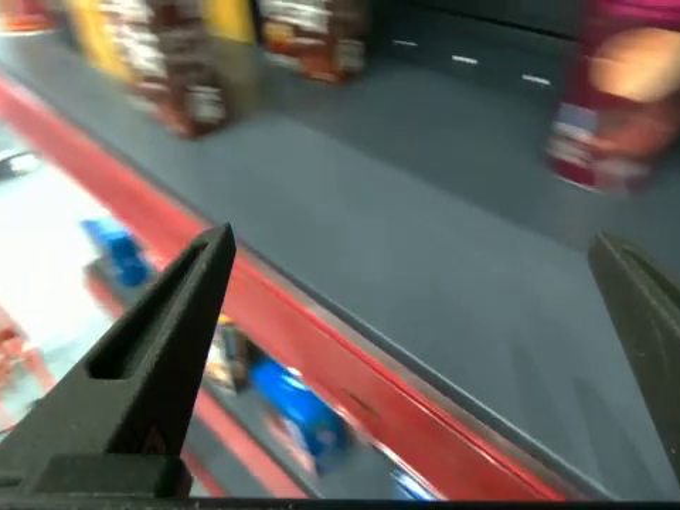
Prompt: How far into the scene is the spot at pixel (211,170), counting from the camera? Report lengths in centimeters.
Response: About 35.4 cm

Prompt: How far into the scene is the spot at pixel (458,333), counting from the camera? Report lengths in centimeters.
Response: About 23.1 cm

Prompt: How far into the scene is the spot at pixel (352,172), counting from the camera? Report lengths in centimeters.
Response: About 34.1 cm

Prompt: How far into the scene is the spot at pixel (438,276), counting from the camera? Report lengths in centimeters.
Response: About 26.0 cm

Prompt: How far into the scene is the spot at pixel (575,55), counting from the camera? Report lengths in centimeters.
Response: About 37.4 cm

Prompt: How far into the scene is the spot at pixel (412,180), counting from the camera? Report lengths in centimeters.
Response: About 32.8 cm

Prompt: Report the depth value at the spot at pixel (183,373). Report lengths in centimeters.
Response: About 9.3 cm

Prompt: I'm wondering how far the spot at pixel (438,276) is from the spot at pixel (458,333). Report lengths in centimeters.
Response: About 4.0 cm

